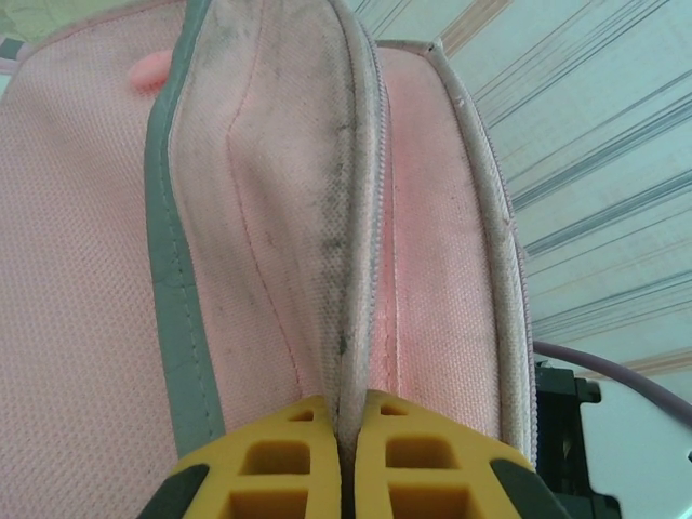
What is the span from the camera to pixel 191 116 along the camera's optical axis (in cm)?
14.1

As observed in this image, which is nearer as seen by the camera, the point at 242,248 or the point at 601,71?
the point at 242,248

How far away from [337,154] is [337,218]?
0.057 ft

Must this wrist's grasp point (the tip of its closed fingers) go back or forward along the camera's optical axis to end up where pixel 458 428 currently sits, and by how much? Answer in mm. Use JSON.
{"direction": "back", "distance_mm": 21}

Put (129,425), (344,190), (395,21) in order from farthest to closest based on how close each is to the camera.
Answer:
(395,21) → (129,425) → (344,190)

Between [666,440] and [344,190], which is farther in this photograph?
[666,440]

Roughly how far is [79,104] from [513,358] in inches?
6.64

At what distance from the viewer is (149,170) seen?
139 millimetres

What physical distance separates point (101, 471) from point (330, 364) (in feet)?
0.24

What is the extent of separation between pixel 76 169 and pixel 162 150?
0.113ft

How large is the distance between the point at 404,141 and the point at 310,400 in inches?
2.99

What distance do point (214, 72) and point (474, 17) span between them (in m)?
0.47

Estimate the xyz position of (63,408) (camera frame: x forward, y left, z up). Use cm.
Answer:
(11.6, 7.8, -4.2)

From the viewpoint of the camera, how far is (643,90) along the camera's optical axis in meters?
0.45

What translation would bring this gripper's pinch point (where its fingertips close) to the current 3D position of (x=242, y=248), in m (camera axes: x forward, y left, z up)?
(0.026, 0.029, 0.037)

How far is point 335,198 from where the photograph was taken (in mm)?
94

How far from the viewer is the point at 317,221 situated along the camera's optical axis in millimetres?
96

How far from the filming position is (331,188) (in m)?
0.10

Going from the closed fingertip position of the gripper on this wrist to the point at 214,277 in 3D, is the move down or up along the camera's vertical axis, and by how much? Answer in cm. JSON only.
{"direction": "up", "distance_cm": 2.8}

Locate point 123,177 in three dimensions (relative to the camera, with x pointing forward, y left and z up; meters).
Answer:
(0.142, 0.074, 0.027)

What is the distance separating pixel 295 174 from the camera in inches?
4.15

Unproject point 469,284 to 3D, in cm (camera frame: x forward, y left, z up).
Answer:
(10.0, -3.0, -0.7)

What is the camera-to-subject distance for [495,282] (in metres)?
0.10

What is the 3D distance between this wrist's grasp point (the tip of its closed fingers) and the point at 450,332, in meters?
0.03

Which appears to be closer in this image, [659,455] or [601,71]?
[659,455]

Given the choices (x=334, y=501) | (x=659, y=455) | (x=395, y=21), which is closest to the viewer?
(x=334, y=501)

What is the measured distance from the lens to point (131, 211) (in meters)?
0.14
